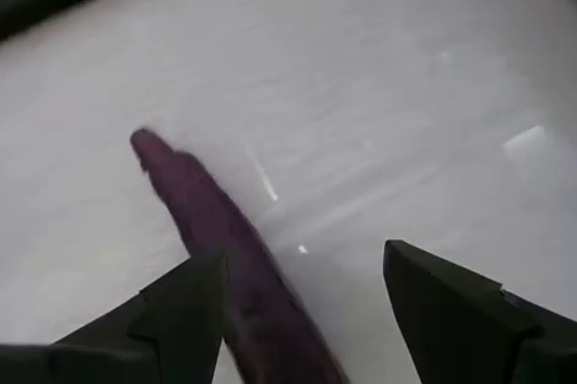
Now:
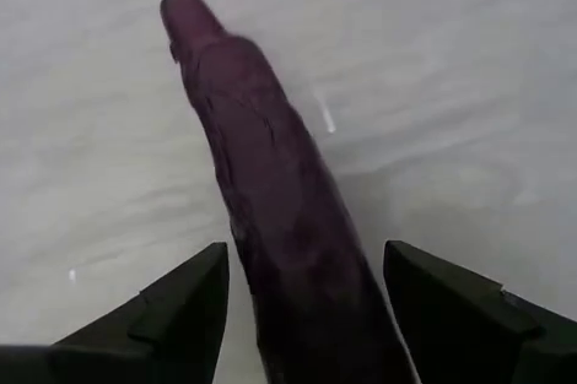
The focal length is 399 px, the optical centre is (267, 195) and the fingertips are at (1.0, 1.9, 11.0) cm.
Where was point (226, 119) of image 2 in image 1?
[182, 202]
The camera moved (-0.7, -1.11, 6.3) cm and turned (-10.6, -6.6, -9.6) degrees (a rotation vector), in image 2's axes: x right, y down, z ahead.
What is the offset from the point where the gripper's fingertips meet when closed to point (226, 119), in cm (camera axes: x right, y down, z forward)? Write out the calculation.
Same point in image 1: (182, 202)
Lens distortion: small
With the camera's turn undone = (182, 202) rotated by (10.6, 6.6, 9.6) degrees = (234, 118)
Shift in x = 234 − 226 = 8 px, too small to triangulate
Depth by eye ≈ 10.7 cm
Right of the camera = (x − centre x) × depth ÷ focal length = (226 − 267) × 10.7 ÷ 399 = -1.1 cm
Down from the camera = (y − centre y) × depth ÷ focal length = (119 − 195) × 10.7 ÷ 399 = -2.0 cm
From the fingertips = (right, down, depth) − fingertips = (-1.1, -2.0, 10.7) − (1.0, 1.9, 11.0) = (-2.1, -3.9, -0.3) cm
Would closing now pinch that exact spot? no
